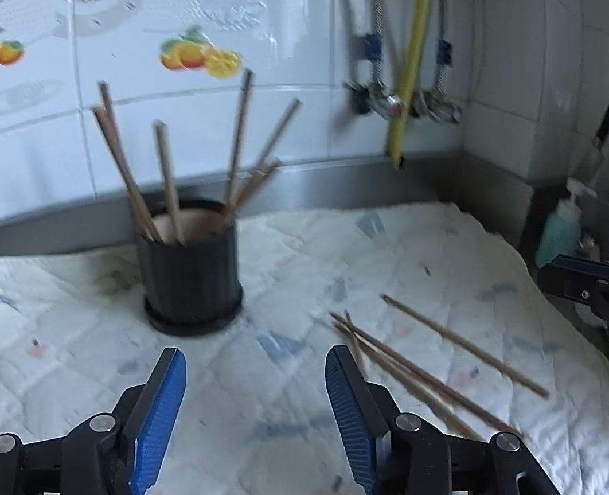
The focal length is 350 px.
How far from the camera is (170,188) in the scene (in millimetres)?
239

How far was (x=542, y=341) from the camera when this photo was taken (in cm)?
35.2

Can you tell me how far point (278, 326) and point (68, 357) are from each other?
0.228 meters

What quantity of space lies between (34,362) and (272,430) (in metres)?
0.255

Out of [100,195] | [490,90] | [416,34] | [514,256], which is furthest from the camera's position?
[490,90]

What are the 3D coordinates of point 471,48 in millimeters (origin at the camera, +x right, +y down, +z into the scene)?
(337, -384, 552)

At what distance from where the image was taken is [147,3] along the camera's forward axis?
29.9cm

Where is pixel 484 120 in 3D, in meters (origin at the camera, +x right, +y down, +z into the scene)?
(0.357, -0.246, 0.591)

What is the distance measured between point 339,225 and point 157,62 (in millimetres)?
327

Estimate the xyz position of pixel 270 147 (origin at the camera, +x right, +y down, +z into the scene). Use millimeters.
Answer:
(-29, -91, 313)

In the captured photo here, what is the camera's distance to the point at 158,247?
0.960ft

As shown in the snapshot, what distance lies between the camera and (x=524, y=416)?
26.3 cm

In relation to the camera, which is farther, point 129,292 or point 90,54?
point 129,292

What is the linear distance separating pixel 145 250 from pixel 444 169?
1.780ft

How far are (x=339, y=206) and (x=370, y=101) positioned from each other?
16.4cm

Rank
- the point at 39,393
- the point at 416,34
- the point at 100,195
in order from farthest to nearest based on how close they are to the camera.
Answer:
the point at 416,34
the point at 100,195
the point at 39,393

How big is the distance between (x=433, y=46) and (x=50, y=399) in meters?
0.694

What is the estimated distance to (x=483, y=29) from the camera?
1.683 feet

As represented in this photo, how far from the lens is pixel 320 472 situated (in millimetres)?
226

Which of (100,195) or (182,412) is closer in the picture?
(182,412)

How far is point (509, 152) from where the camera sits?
559 millimetres

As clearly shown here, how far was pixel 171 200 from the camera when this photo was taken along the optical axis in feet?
0.815

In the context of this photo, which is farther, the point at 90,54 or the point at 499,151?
the point at 499,151
